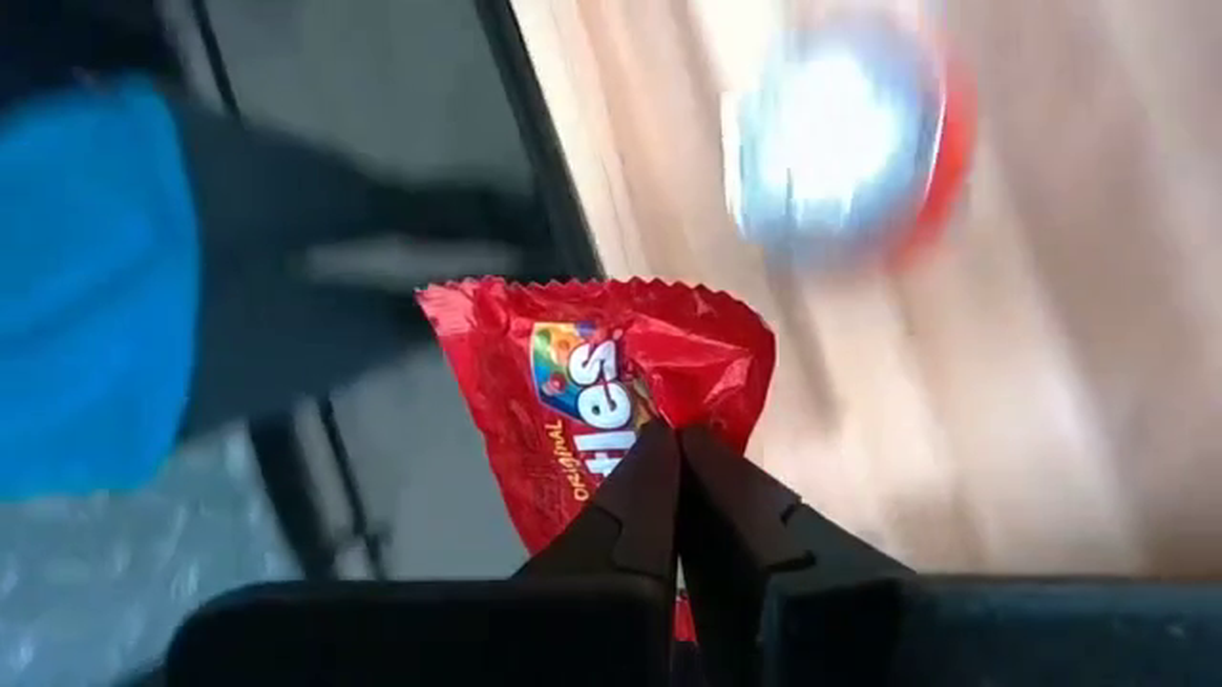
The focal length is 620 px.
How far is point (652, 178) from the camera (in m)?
0.305
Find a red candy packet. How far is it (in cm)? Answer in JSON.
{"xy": [583, 355], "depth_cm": 11.2}
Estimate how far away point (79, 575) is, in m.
1.290
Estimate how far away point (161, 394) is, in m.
0.580
